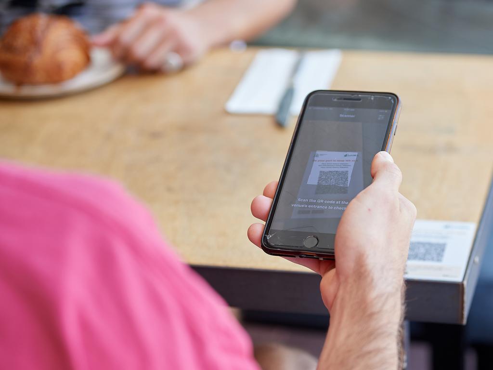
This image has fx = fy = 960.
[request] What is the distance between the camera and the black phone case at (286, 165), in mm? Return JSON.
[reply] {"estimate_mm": 907}
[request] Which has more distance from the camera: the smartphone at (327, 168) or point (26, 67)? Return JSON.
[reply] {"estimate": "point (26, 67)"}
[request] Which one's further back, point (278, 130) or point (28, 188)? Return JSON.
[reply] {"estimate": "point (278, 130)"}
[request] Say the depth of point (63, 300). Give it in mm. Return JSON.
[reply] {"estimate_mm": 659}
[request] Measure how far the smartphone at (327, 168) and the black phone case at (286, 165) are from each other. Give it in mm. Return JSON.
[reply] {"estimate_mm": 41}
